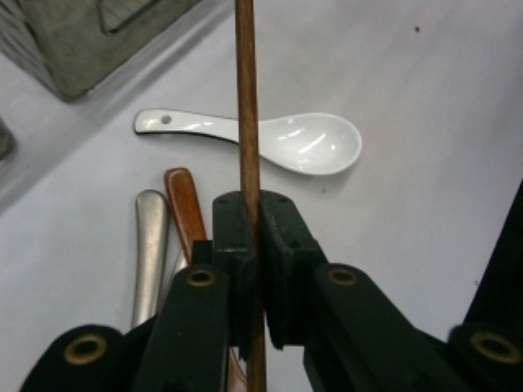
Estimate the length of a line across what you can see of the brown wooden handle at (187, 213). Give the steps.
Physical size ≈ 1.4 cm
Edge pixels: (174, 217), (200, 211)
Size in the image = √((200 − 174)² + (217 − 211)²) = 27 px
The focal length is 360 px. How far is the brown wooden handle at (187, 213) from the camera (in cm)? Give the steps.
Depth = focal length × physical size ÷ size in the image = 360 × 1.4 ÷ 27 = 18.7 cm
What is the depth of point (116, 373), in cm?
5.4
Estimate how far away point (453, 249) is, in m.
0.221
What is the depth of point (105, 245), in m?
0.189
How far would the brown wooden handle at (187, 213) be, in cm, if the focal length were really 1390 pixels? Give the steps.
Depth = focal length × physical size ÷ size in the image = 1390 × 1.4 ÷ 27 = 72.1 cm
